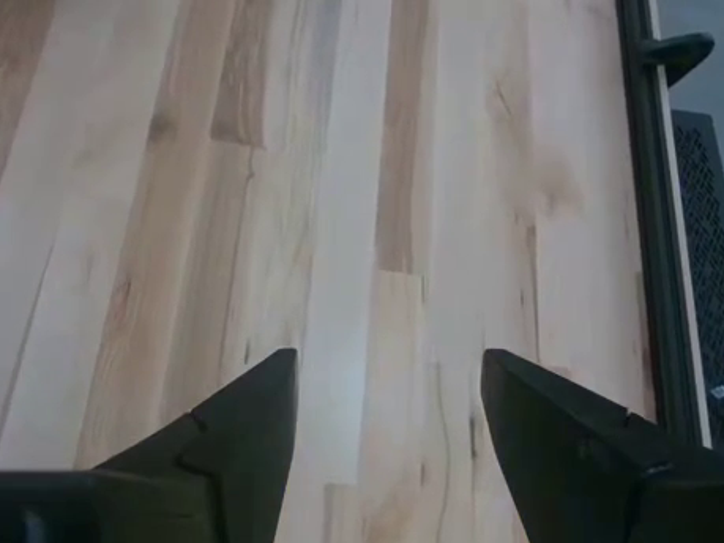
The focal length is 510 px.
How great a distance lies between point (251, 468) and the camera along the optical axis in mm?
70

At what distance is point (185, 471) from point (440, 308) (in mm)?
331

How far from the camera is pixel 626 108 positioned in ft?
1.558

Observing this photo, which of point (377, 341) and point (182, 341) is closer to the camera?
point (182, 341)

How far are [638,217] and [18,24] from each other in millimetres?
515

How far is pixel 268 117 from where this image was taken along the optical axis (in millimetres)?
395

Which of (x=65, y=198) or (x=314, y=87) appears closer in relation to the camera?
(x=65, y=198)

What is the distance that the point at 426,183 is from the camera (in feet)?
1.336

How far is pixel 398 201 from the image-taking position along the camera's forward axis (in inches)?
15.62

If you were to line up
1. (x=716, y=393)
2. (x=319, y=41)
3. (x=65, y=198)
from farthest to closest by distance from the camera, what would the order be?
1. (x=716, y=393)
2. (x=319, y=41)
3. (x=65, y=198)

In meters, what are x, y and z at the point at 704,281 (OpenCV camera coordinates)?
(0.492, 0.015, 0.750)

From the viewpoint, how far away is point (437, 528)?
333 mm

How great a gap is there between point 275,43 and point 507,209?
231mm

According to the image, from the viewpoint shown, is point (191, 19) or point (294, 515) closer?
point (294, 515)

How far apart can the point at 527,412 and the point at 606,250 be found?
383 millimetres

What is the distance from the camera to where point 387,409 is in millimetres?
348

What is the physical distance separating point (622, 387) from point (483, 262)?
0.140 meters

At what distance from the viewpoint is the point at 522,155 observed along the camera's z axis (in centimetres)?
43.5

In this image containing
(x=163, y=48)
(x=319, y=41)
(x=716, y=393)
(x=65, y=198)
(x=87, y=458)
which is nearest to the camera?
(x=87, y=458)

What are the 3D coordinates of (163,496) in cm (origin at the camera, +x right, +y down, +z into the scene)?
(-1.8, 2.0, 4.4)

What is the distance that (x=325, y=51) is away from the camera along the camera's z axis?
1.393ft

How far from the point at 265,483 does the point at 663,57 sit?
1.766ft

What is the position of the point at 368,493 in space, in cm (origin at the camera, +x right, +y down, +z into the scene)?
(0.4, 14.4, 33.0)
